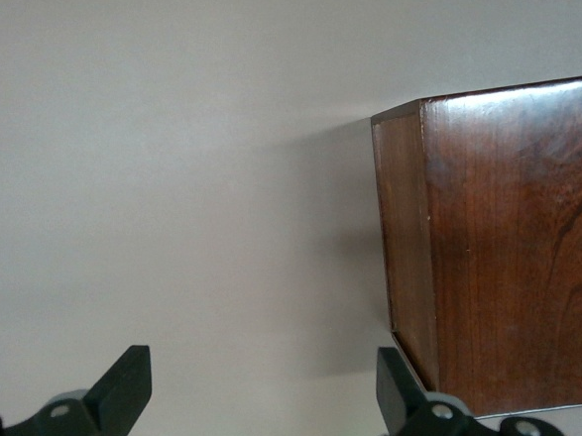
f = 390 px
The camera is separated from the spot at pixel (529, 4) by 543 mm.
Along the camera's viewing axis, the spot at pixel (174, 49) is 550 mm out.
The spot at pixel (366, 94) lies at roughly 563 mm from the camera.
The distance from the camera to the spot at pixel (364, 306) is 622 mm.
